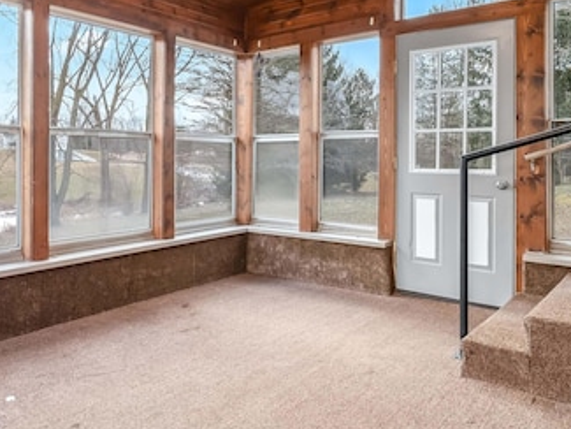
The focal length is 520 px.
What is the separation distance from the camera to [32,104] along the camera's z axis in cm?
329

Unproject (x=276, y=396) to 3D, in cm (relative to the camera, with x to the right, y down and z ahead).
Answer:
(-6, 87, 260)

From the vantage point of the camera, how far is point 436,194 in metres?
4.29

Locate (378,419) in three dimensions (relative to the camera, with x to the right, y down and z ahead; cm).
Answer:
(39, 89, 242)

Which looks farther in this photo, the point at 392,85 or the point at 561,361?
the point at 392,85

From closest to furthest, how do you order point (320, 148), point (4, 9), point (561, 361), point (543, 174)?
point (561, 361)
point (4, 9)
point (543, 174)
point (320, 148)

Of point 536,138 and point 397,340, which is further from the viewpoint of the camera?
point 397,340

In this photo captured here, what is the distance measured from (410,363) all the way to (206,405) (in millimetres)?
1210

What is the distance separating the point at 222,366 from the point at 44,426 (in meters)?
0.98

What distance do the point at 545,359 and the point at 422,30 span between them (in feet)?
8.65

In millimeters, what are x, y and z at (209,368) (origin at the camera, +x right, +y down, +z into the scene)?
(-425, 830, 2894)

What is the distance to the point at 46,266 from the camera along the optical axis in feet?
11.2

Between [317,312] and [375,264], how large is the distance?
770 mm

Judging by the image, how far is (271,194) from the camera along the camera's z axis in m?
5.19

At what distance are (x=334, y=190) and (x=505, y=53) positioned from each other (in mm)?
1763

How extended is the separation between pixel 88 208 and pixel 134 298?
80cm

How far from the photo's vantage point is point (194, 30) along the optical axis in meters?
4.52

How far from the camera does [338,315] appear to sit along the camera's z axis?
3927 millimetres

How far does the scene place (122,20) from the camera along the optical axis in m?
3.86

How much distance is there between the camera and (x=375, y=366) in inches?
118

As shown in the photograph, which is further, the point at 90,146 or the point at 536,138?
the point at 90,146

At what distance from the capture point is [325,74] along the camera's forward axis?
4.77 metres

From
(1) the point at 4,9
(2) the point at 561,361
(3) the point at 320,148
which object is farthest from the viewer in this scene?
(3) the point at 320,148
